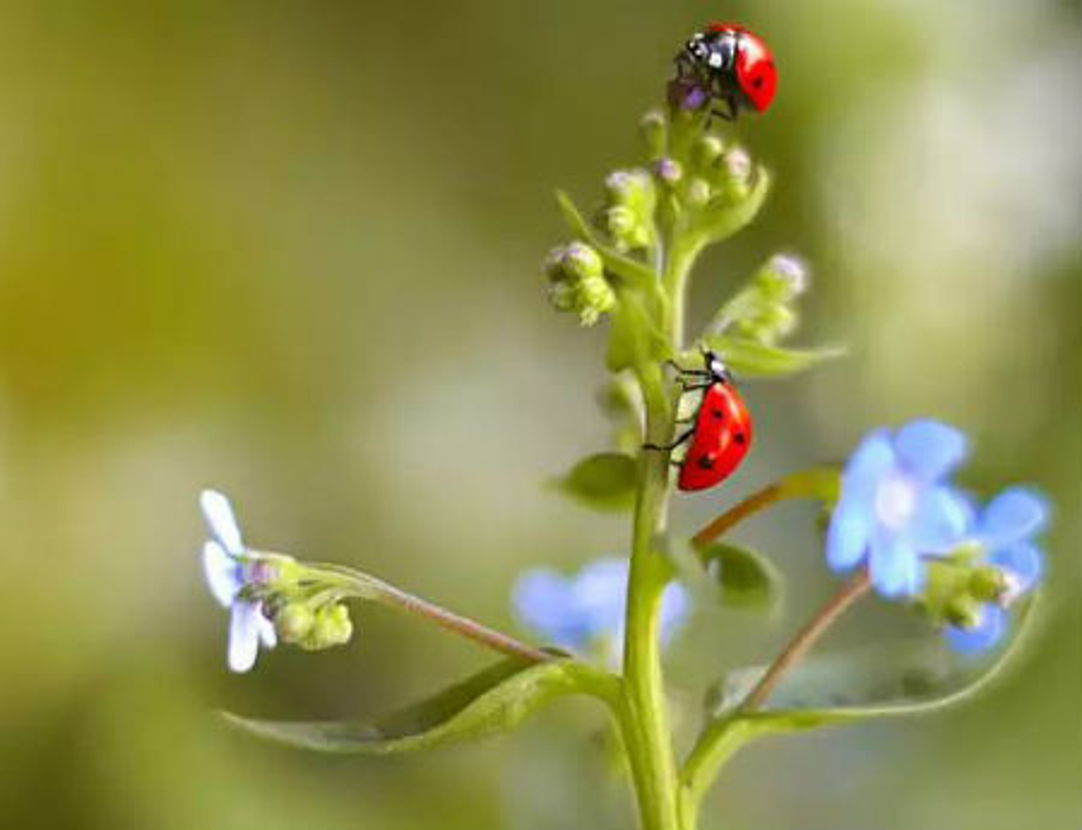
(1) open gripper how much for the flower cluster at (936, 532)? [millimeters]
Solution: 11
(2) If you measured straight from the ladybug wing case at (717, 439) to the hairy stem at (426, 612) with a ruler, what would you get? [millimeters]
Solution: 18
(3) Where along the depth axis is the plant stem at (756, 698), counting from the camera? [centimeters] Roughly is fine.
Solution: 15
